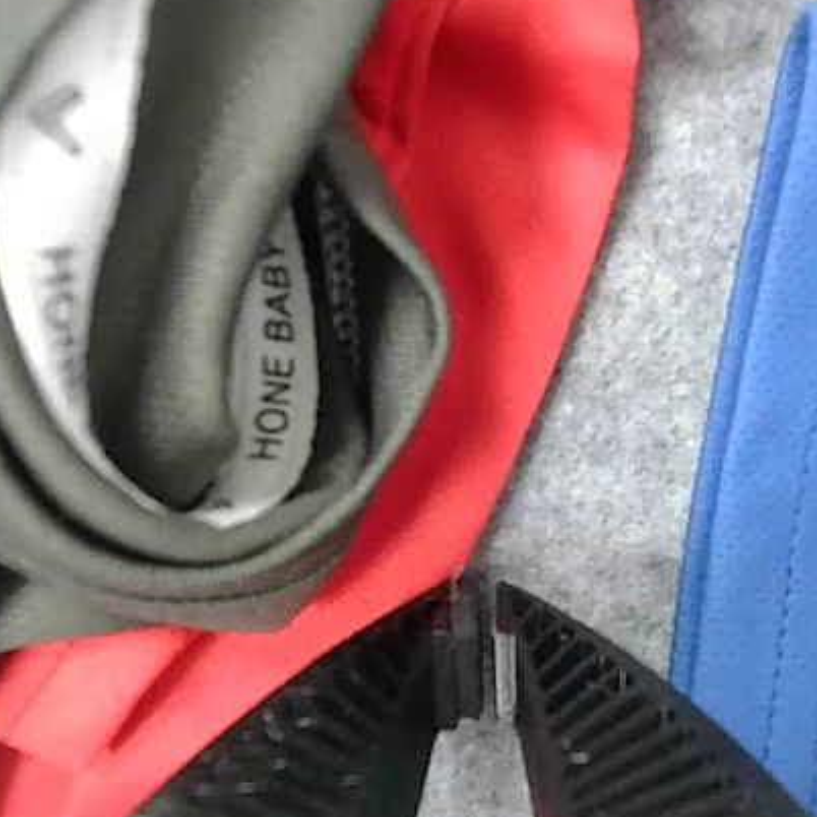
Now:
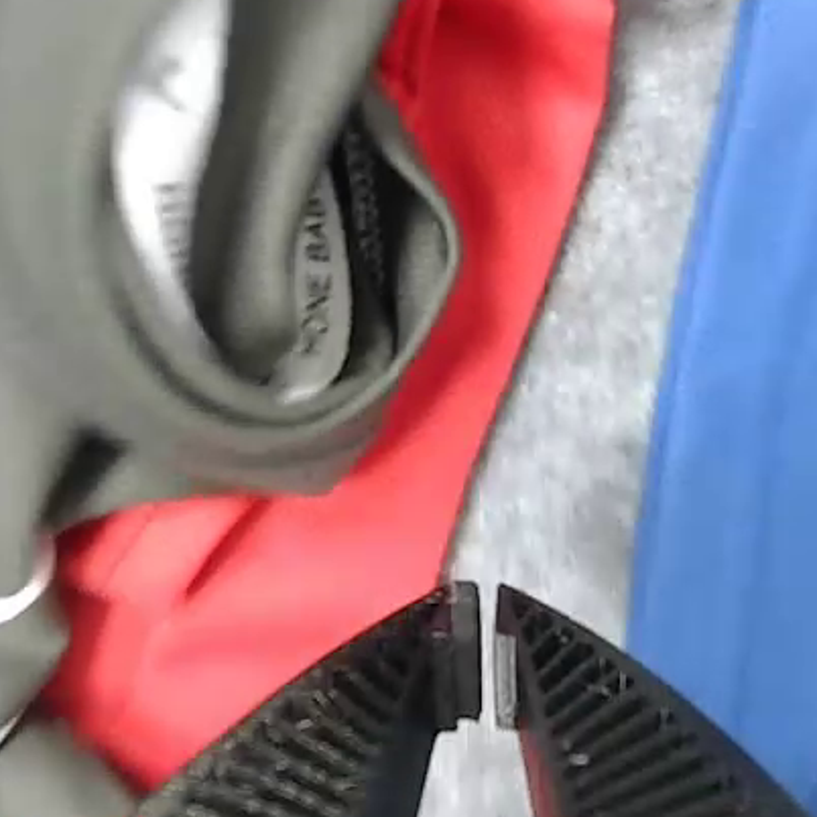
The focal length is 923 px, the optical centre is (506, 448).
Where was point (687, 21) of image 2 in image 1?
[723, 64]
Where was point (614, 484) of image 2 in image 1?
[639, 611]
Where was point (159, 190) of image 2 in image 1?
[43, 257]
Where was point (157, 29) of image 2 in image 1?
[51, 49]
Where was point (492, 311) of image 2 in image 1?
[492, 402]
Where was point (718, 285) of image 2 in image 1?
[763, 372]
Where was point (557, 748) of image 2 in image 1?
on the gripper
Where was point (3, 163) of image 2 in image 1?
out of view
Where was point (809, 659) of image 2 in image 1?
out of view
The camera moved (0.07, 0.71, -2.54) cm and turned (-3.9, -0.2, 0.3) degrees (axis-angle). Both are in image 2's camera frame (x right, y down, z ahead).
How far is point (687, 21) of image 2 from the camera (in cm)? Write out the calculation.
Same point in image 1: (723, 64)
Lens distortion: small
With the camera's turn undone = (723, 64) rotated by (3.9, 0.2, -0.3) degrees = (731, -14)
Parallax in x = 731 - 687 = 44 px
Pixels from centre = 731 - 506 = 225 px
Depth = (focal length × move right - pixels from centre × move ahead) / parallax = (923 × 0.07 - 225 × (-2.54)) / 44 = (64.61 - (-571.5)) / 44 = 636.11 / 44 = 14.5 cm
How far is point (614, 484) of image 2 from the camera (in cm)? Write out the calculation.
Same point in image 1: (639, 611)
Lens distortion: small
With the camera's turn undone = (639, 611) rotated by (3.9, 0.2, -0.3) degrees = (642, 546)
Parallax in y = 546 - 484 = 62 px
Pixels from centre = 546 - 448 = 98 px
Depth = (focal length × move down - pixels from centre × move ahead) / parallax = (923 × 0.71 - 98 × (-2.54)) / 62 = (655.33 - (-248.92)) / 62 = 904.25 / 62 = 14.6 cm
